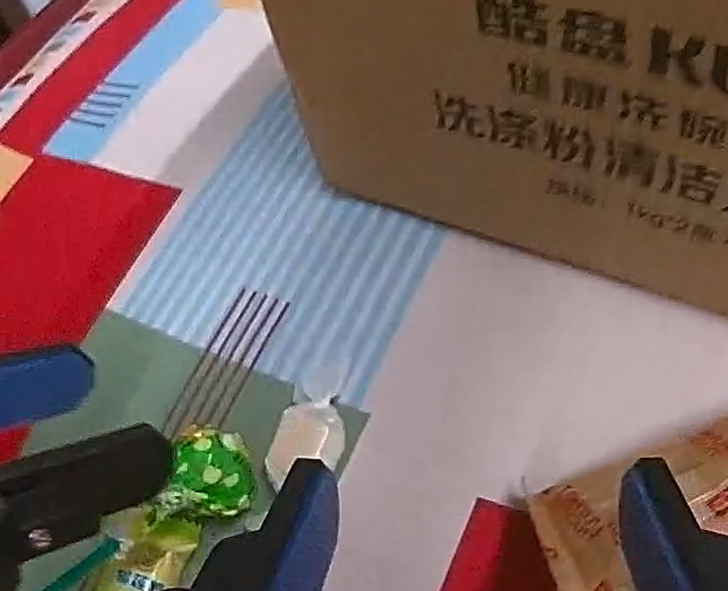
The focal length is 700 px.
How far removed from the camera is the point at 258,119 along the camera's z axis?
10.91 inches

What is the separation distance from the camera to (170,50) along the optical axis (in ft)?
1.06

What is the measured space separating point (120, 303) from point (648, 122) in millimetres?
185

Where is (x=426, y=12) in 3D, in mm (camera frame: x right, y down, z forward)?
(13, -63, 147)

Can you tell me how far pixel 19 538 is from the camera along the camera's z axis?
109 millimetres

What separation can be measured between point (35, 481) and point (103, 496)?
16mm

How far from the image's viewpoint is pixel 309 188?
24.8cm

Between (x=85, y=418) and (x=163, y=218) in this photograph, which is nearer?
(x=85, y=418)

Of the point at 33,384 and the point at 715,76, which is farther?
the point at 33,384

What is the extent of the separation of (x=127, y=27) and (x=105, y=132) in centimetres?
8.8

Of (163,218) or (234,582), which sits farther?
(163,218)

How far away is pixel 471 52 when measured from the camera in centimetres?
15.0

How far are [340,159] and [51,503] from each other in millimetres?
138

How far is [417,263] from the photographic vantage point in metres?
0.22

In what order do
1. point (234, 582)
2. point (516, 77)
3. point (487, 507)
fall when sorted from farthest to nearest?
point (487, 507) > point (516, 77) > point (234, 582)

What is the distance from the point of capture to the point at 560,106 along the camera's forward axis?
149 millimetres

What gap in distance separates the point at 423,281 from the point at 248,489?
0.08 meters

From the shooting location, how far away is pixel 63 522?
0.397ft

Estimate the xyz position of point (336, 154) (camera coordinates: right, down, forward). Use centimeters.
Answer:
(-0.9, -4.4, 21.7)

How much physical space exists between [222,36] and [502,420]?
0.775ft

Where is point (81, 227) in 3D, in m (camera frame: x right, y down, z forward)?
(-0.116, -0.027, 0.267)

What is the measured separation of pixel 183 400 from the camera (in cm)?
21.3

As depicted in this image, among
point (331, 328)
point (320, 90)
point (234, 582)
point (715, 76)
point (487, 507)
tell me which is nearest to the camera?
point (234, 582)
